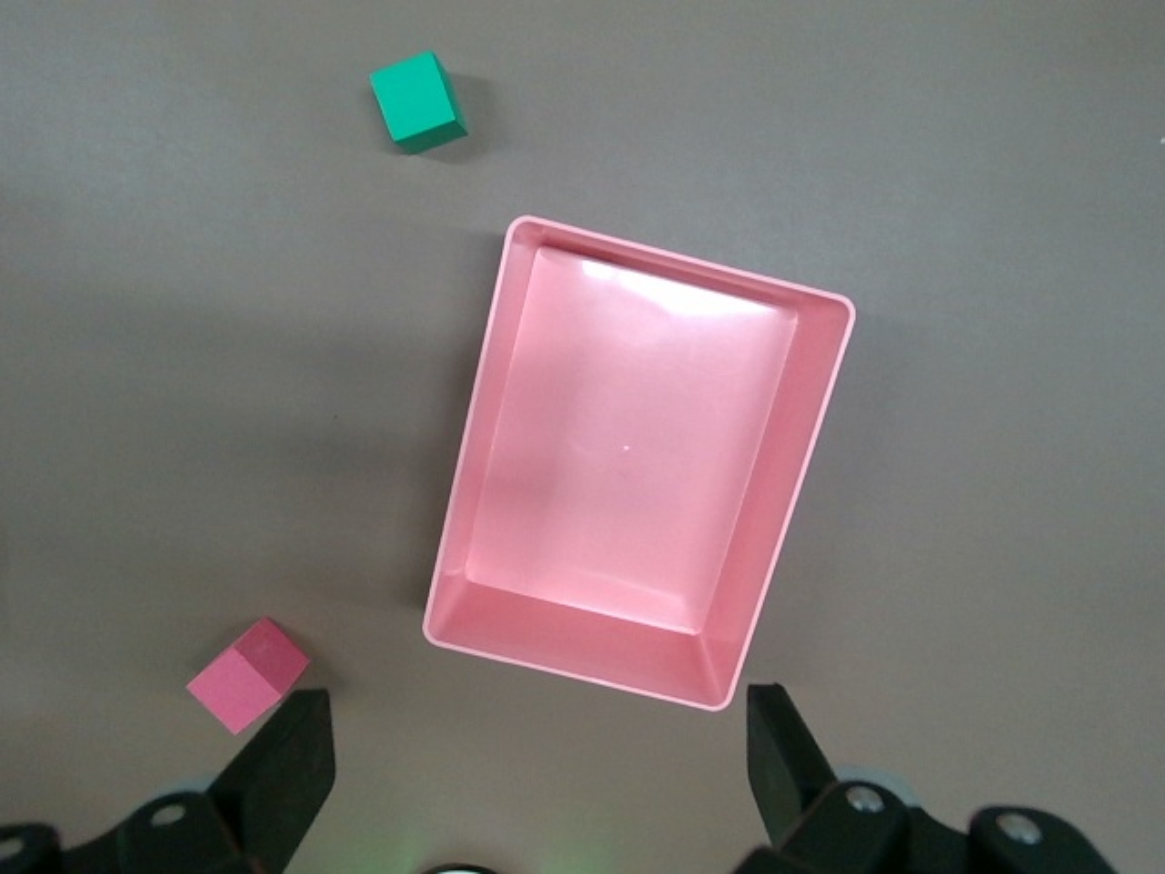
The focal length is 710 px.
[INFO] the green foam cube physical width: 5.2 centimeters
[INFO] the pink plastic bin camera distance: 52.5 centimeters
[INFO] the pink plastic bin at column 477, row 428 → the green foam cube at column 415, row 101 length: 23.6 centimeters
